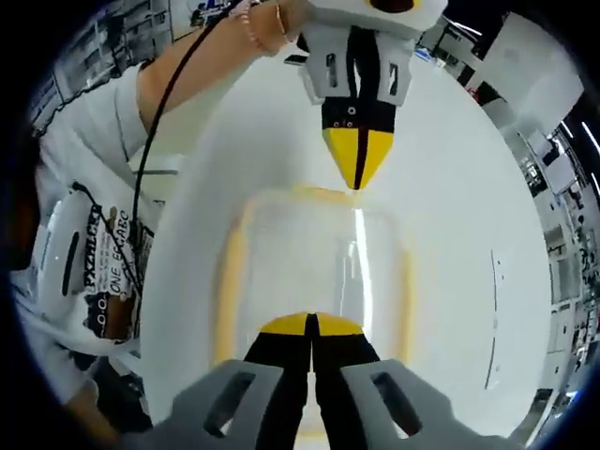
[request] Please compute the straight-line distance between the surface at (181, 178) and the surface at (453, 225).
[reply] roughly 43.4 centimetres
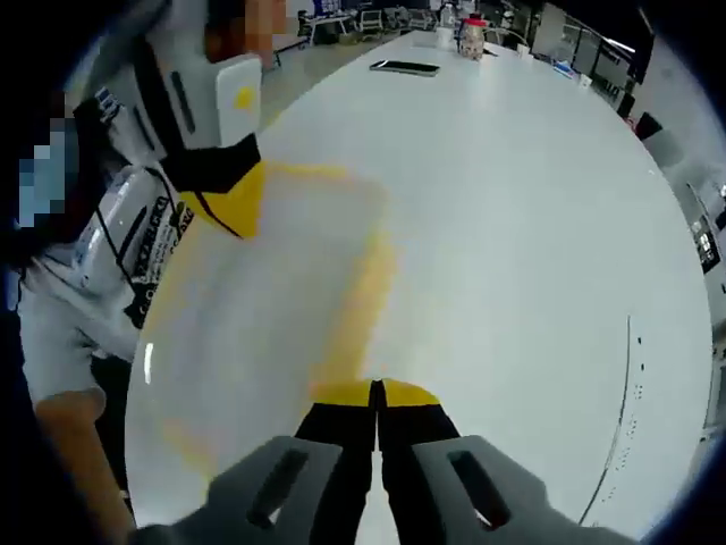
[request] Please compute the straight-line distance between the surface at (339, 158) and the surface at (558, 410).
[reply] roughly 37.0 centimetres
